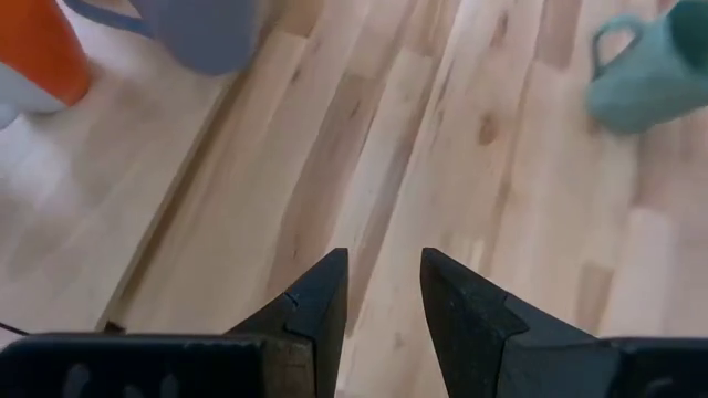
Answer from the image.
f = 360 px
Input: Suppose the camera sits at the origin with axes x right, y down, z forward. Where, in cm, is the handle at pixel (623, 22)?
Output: (22.8, -15.4, 30.2)
